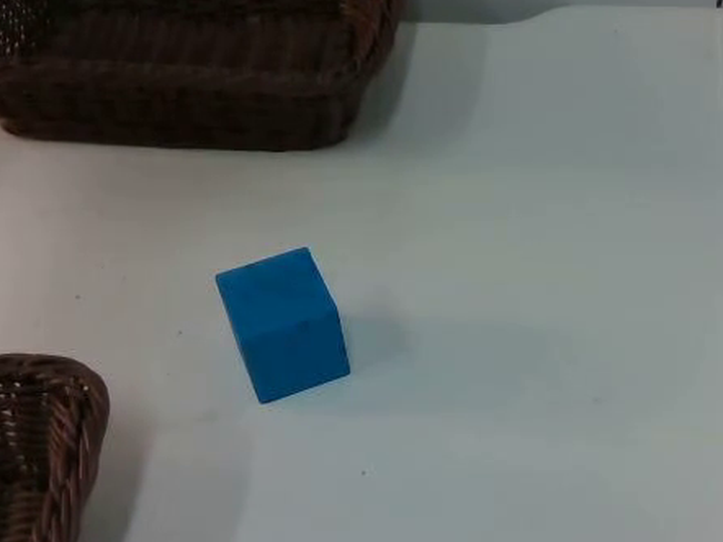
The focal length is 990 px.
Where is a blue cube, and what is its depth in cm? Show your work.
Pixel: (283, 325)
Edges: (264, 259), (308, 388)
Apparent size = √((308 - 264)² + (388 - 259)²) = 136 px
Actual size ≈ 6.8 cm
Distance from the camera = focal length · actual size / apparent size = 990 · 6.8 / 136 = 49.5 cm
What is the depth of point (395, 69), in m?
0.693
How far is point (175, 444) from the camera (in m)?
0.489
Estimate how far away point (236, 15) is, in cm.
71.9
